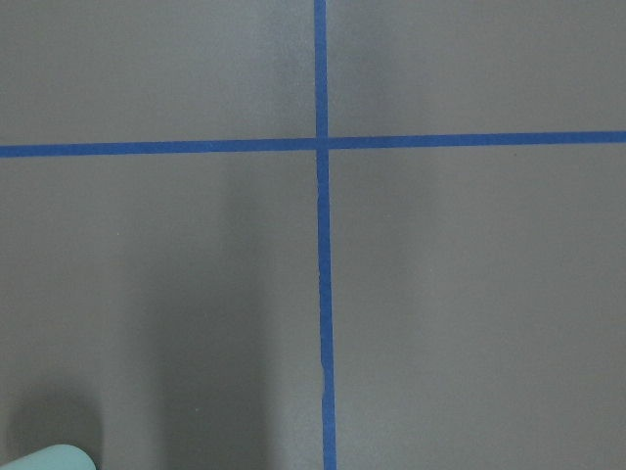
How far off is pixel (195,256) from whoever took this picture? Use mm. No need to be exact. 362 mm
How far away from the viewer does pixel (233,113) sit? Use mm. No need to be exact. 367 mm
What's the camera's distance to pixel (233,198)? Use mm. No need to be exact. 364 mm
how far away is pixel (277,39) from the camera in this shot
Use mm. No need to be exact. 370 mm
